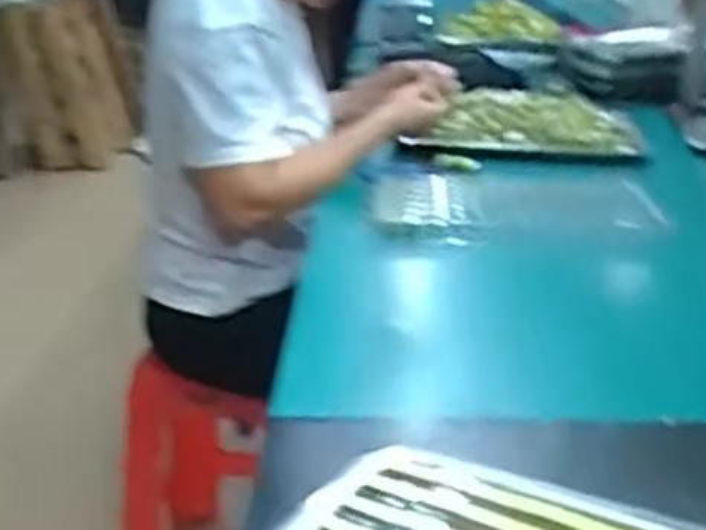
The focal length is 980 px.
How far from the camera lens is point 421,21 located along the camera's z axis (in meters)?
2.04

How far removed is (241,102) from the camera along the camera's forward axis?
1.17m

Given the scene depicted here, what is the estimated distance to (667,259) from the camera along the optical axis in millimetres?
1161

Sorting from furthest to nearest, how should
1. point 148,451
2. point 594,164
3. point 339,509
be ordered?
point 148,451, point 594,164, point 339,509

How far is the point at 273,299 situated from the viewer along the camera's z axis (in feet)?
4.25

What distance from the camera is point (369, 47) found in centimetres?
204.8

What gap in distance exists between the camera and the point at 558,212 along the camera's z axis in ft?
3.70

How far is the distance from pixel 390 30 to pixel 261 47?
882mm

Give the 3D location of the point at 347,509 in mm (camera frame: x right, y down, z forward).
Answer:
(-3, 108, 435)

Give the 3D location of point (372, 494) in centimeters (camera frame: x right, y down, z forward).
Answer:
(0.9, 10.4, 44.5)

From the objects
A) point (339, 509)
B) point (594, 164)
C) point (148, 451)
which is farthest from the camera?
point (148, 451)

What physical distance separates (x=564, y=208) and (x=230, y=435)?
2.416ft

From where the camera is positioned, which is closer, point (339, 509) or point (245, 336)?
point (339, 509)

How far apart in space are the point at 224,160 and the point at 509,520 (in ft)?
2.71

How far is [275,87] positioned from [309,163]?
11.8 cm

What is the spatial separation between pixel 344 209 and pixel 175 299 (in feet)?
0.82

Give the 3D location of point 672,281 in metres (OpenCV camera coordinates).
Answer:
(0.387, 0.020, 1.183)

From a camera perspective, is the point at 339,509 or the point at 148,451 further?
the point at 148,451

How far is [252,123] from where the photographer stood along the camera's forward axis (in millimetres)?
1147

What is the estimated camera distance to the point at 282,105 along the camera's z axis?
1260 mm

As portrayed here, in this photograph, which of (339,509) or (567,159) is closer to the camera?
(339,509)

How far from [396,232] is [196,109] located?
0.982 ft

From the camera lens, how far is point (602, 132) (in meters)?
1.38
